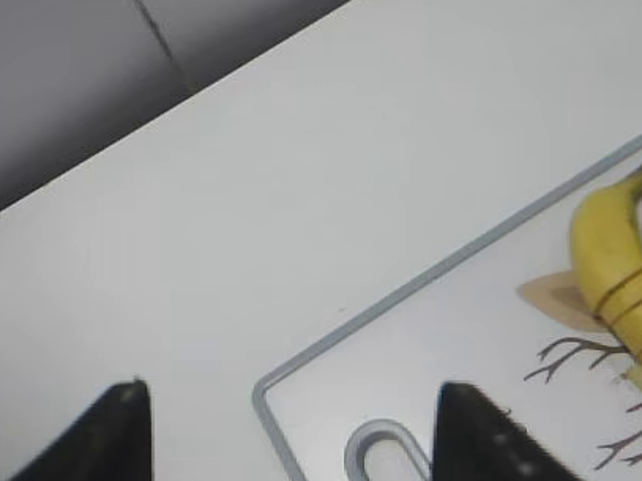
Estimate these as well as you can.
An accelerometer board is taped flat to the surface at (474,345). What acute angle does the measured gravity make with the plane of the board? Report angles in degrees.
90
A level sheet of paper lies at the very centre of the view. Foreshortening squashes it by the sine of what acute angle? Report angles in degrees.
55
